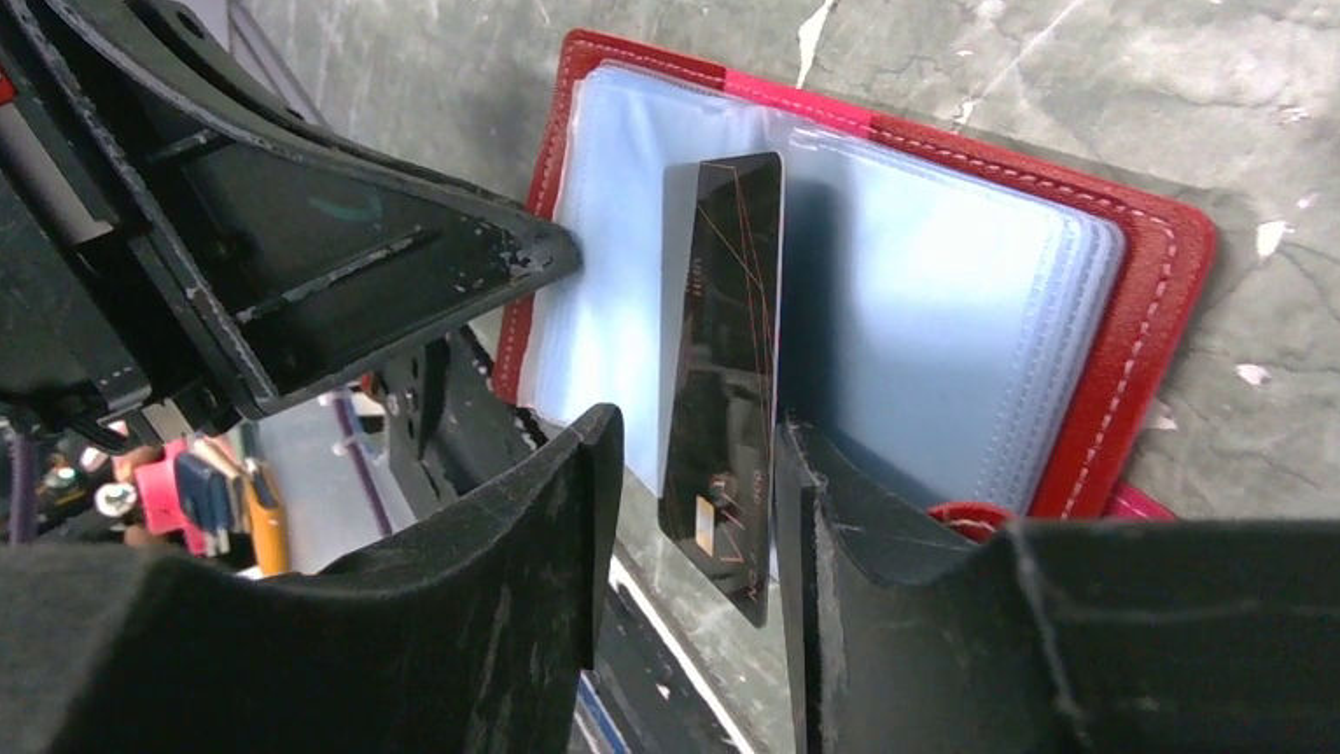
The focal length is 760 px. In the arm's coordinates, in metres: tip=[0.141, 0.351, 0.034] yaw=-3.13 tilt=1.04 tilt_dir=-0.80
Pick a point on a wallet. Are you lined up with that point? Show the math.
Wallet: pixel (992, 280)
Where the gripper would land if lowered straight down: (727, 417)
Offset right in the picture ≈ 0.050 m
Offset up in the picture ≈ 0.031 m
Picture right, in the arm's axes = (cos(yaw), sin(yaw)) = (cos(-3.13), sin(-3.13)) = (-1.000, -0.012)
Picture up, in the arm's axes = (-sin(yaw), cos(yaw)) = (0.012, -1.000)
Move = offset right × picture right + offset up × picture up = 0.050 × (-1.000, -0.012) + 0.031 × (0.012, -1.000) = (-0.050, -0.032) m
Goal = tip + move = (0.141, 0.351) + (-0.050, -0.032) = (0.091, 0.319) m
Distance to move = √((-0.050)² + (-0.032)²) = 0.059 m
Lined up (within 0.02 m)? 0.059 ≥ 0.02, so no
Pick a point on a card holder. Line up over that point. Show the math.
Card holder: pixel (1146, 245)
Where the gripper would land if lowered straight down: (727, 417)
Offset right in the picture ≈ 0.071 m
Offset up in the picture ≈ 0.038 m
Picture right, in the arm's axes = (cos(yaw), sin(yaw)) = (cos(-3.13), sin(-3.13)) = (-1.000, -0.012)
Picture up, in the arm's axes = (-sin(yaw), cos(yaw)) = (0.012, -1.000)
Move = offset right × picture right + offset up × picture up = 0.071 × (-1.000, -0.012) + 0.038 × (0.012, -1.000) = (-0.071, -0.039) m
Goal = tip + move = (0.141, 0.351) + (-0.071, -0.039) = (0.070, 0.312) m
Distance to move = √((-0.071)² + (-0.039)²) = 0.081 m
Lined up to begin with (within 0.02 m)? 0.081 ≥ 0.02, so no
